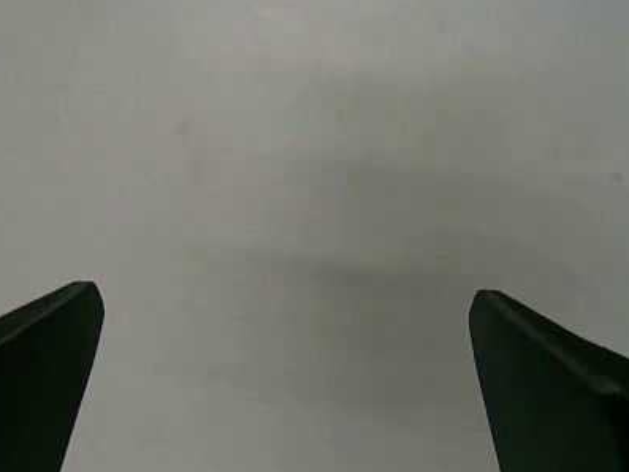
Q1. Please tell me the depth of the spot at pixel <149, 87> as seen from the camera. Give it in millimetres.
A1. It's roughly 299 mm from the lens.

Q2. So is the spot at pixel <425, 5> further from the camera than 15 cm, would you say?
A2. yes

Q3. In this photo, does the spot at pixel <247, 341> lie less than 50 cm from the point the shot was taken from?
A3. yes

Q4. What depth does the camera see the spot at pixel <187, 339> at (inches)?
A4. About 13.2 in.

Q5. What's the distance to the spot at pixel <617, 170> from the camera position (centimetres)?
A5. Its depth is about 28.2 cm.

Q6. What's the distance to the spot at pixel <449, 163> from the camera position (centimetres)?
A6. Looks like 29.1 cm.

